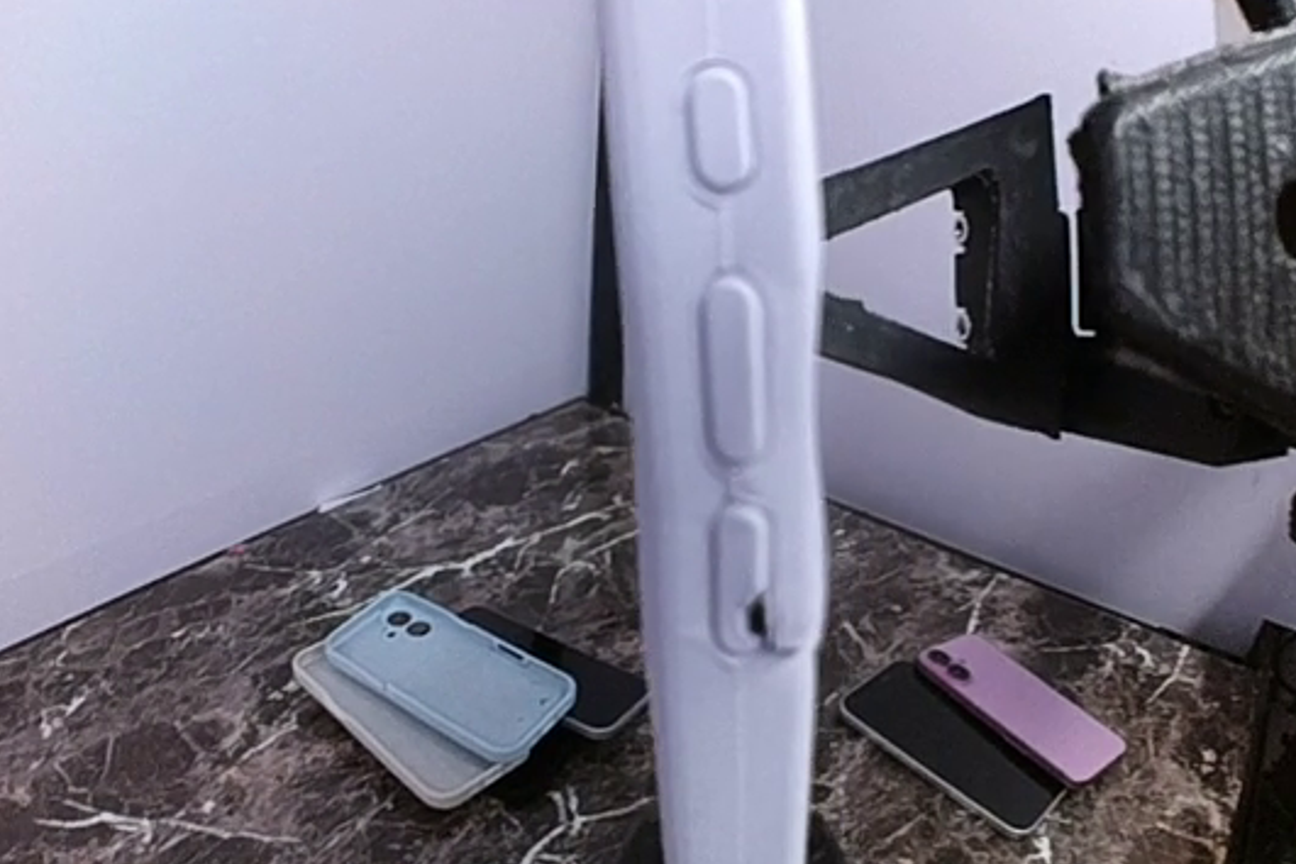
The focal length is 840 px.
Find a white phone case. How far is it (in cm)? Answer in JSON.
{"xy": [709, 86], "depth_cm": 4.3}
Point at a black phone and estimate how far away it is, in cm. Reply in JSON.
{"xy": [611, 694], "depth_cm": 48.3}
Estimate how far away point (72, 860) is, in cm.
31.3
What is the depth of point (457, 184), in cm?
71.6
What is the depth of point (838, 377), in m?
0.791
